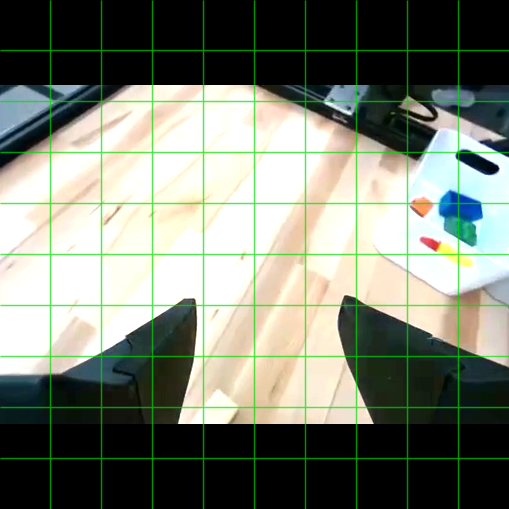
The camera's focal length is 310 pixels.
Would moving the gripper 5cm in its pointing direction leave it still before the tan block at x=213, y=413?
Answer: Yes.
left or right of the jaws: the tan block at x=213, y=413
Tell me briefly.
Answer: Easy: left.
